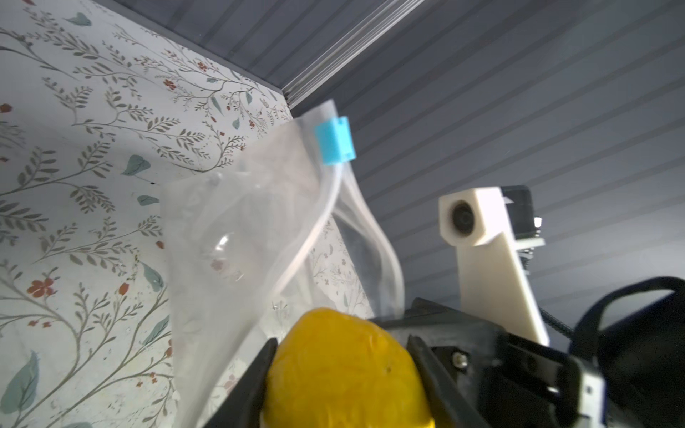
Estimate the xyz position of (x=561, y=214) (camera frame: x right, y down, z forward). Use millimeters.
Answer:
(430, 1, 472)

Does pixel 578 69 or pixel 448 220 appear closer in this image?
pixel 448 220

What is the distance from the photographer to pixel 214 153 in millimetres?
360

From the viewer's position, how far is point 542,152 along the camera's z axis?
47.2cm

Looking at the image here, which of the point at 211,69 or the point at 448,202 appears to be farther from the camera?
the point at 211,69

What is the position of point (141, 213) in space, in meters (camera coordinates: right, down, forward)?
(-0.210, -0.001, 0.249)

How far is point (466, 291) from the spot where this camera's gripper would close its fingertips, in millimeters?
110

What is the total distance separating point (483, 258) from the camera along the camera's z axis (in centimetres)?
14.7

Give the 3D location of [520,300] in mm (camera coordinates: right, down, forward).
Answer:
(96, 44, 129)

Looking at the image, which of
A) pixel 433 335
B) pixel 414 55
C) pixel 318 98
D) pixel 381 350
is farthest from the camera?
pixel 318 98

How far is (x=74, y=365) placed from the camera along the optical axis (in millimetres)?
176

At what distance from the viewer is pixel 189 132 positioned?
1.102 feet

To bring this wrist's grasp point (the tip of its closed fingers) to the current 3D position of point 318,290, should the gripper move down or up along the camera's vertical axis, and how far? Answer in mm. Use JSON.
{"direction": "down", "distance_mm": 80}

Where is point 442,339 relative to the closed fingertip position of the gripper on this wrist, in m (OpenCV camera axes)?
(0.050, 0.007, 0.024)

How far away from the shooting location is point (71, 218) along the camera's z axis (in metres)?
0.203

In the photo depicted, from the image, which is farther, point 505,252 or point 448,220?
point 448,220

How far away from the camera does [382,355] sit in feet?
0.240

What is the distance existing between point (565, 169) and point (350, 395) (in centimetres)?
59.5

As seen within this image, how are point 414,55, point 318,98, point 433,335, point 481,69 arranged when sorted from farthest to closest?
point 318,98, point 414,55, point 481,69, point 433,335

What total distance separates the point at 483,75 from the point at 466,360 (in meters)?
0.559

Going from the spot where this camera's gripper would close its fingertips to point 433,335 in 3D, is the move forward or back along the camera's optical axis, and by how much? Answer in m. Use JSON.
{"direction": "forward", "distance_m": 0.024}

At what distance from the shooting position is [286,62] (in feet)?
1.902

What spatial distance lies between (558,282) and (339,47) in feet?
2.260

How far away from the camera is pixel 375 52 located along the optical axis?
584mm

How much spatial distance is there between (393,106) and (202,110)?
410 mm

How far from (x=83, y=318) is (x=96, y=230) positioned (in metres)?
0.070

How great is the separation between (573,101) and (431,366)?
1.968 ft
